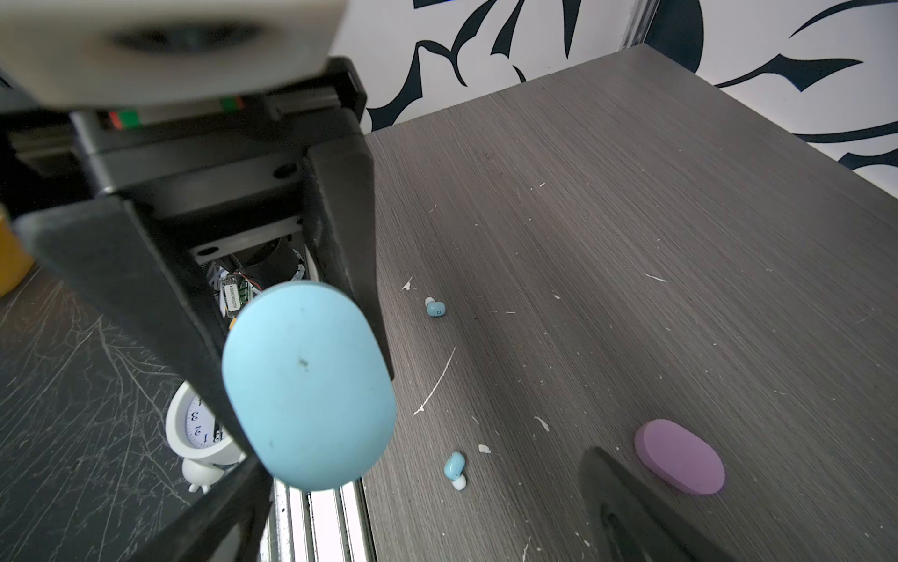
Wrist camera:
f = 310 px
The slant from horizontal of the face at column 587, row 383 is 0°.
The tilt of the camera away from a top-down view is 33°.
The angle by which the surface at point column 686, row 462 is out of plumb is 85°.
